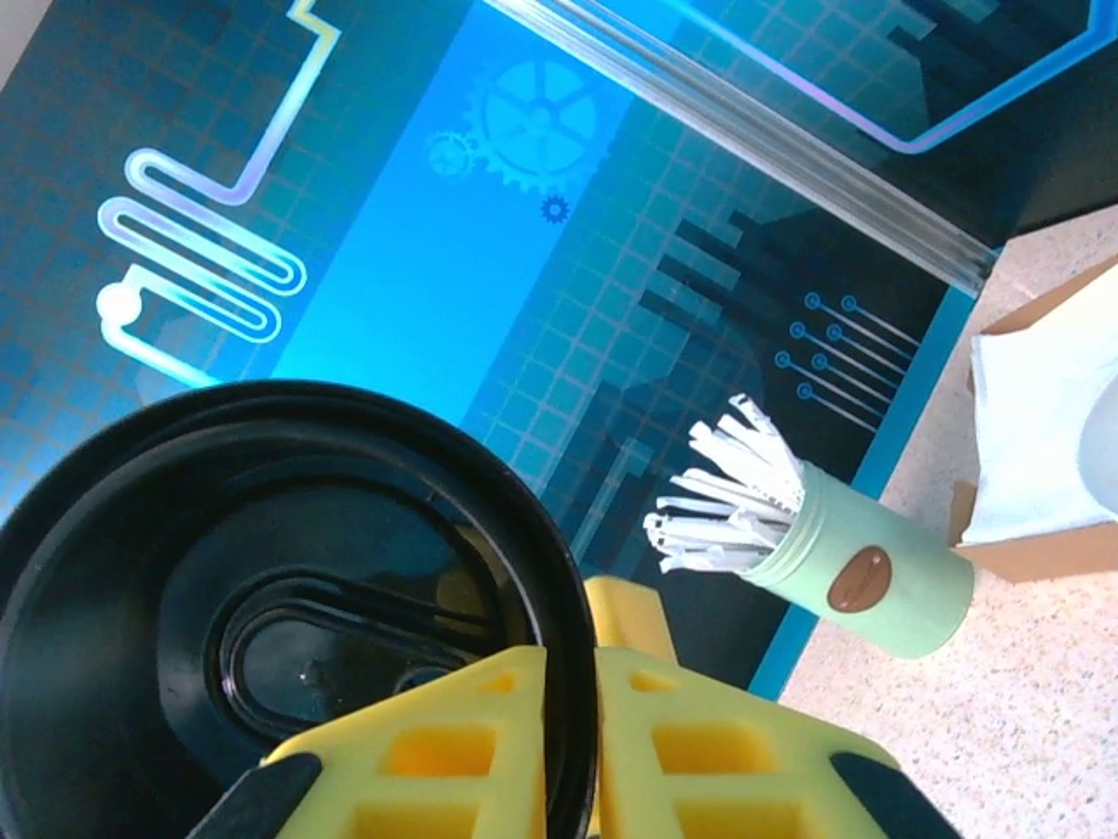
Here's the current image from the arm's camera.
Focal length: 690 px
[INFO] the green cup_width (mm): 96
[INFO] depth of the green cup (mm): 503
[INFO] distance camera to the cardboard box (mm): 423
